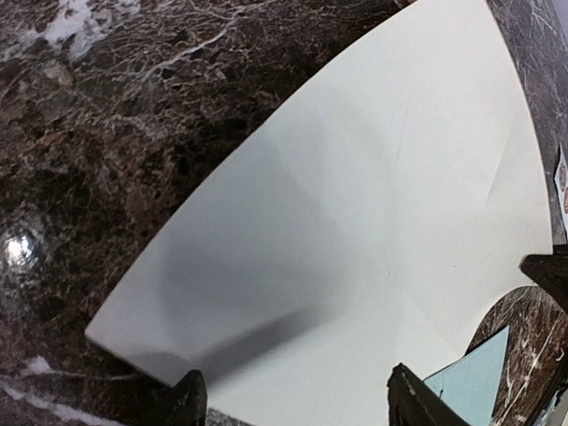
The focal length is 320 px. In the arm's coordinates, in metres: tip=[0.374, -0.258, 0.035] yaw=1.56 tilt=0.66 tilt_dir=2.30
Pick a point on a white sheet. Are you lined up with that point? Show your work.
White sheet: at (349, 247)
Where the gripper would land if lowered straight down: (272, 362)
Error right in the picture: about 0.034 m
Error up in the picture: about 0.041 m
Picture right, in the arm's axes = (cos(yaw), sin(yaw)) = (cos(1.56), sin(1.56)) = (0.011, 1.000)
Picture up, in the arm's axes = (-sin(yaw), cos(yaw)) = (-1.000, 0.011)
Move = error right * picture right + error up * picture up = 0.034 * (0.011, 1.000) + 0.041 * (-1.000, 0.011) = (-0.041, 0.034) m
Target = tip + move = (0.374, -0.258) + (-0.041, 0.034) = (0.333, -0.224) m
Distance to move = sqrt((-0.041)^2 + 0.034^2) = 0.053 m
Lined up (within 0.02 m)? 0.053 >= 0.02, so no
